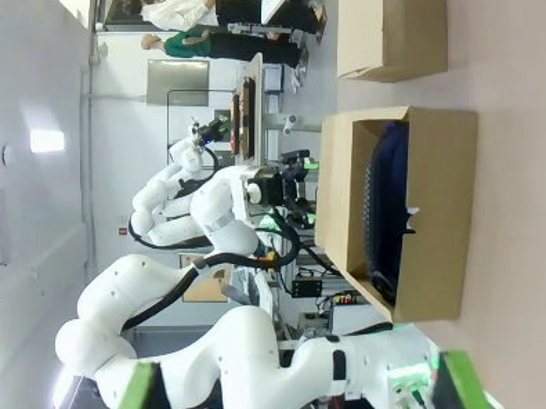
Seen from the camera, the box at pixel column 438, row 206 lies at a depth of 0.53 metres.
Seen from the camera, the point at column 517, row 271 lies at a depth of 0.44 metres.
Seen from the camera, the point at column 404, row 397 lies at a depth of 0.85 metres.
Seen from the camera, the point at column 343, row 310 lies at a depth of 2.71 metres.
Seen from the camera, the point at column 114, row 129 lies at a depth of 5.78 metres.
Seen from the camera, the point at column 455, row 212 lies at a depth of 0.53 metres.
